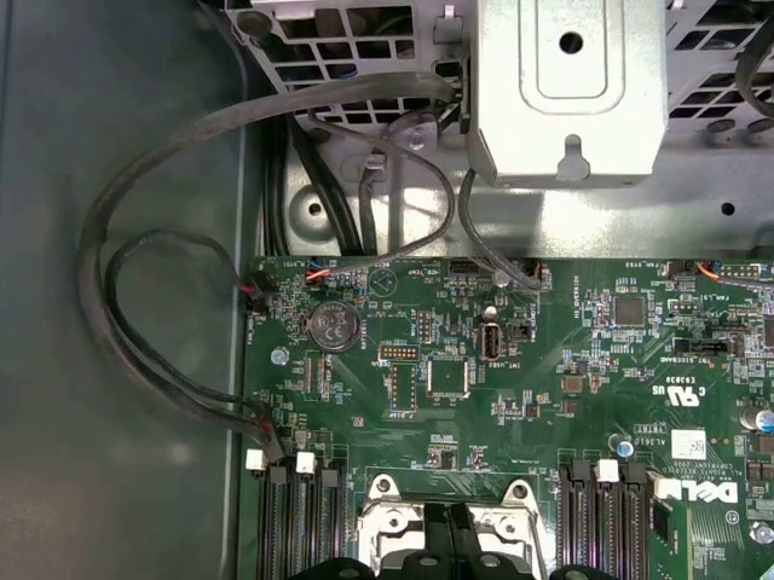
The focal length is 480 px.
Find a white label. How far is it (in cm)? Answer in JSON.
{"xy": [689, 441], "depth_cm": 19.0}
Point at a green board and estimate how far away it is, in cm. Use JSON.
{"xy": [646, 353], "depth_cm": 19.4}
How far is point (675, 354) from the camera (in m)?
0.193
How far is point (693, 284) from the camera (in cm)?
19.5
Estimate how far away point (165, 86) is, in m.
0.151
